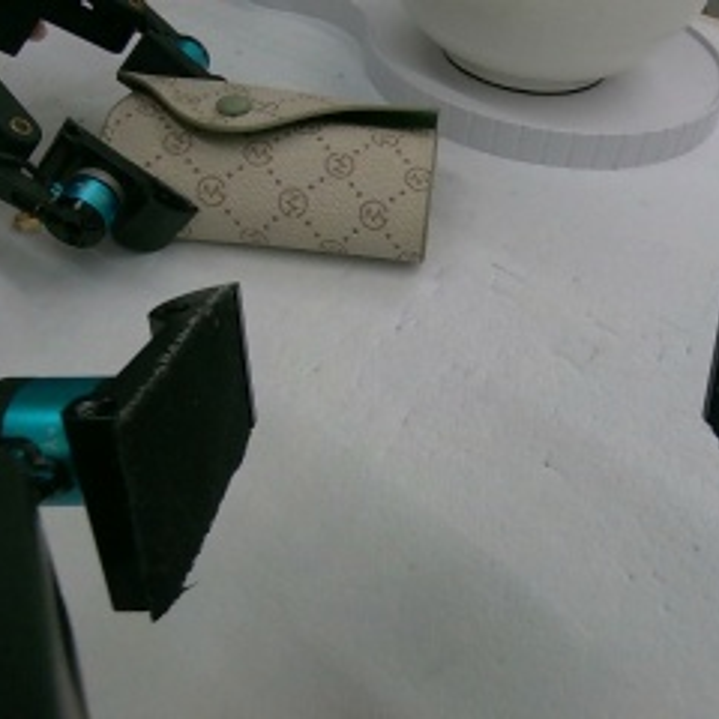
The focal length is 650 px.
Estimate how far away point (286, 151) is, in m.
0.20
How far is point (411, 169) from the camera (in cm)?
20.2
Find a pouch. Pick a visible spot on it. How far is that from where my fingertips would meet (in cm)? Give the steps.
Where the fingertips would meet: pixel (478, 396), depth: about 11.2 cm
Pouch: pixel (289, 148), depth: about 19.9 cm
Ahead = object depth - fingertip depth = 19.9 - 11.2 = 8.7 cm
Right of the fingertips: about -5.1 cm
Down from the fingertips: about -7.1 cm
Total distance = sqrt(ahead^2 + right^2 + down^2) = sqrt(8.7^2 + (-5.1)^2 + (-7.1)^2) = 12.3 cm
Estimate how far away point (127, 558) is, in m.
0.07
